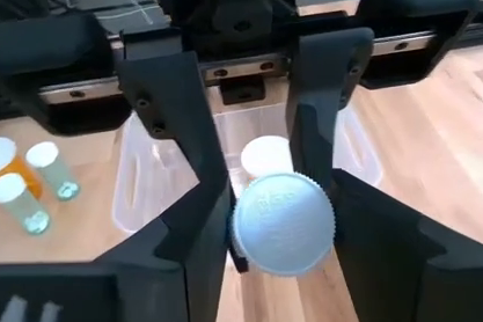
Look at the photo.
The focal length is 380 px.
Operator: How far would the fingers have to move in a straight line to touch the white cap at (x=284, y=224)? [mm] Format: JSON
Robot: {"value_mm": 21}
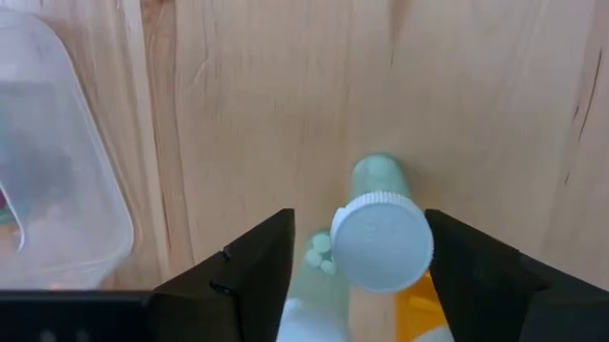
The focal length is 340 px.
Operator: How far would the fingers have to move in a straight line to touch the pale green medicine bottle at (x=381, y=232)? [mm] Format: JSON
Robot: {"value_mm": 31}
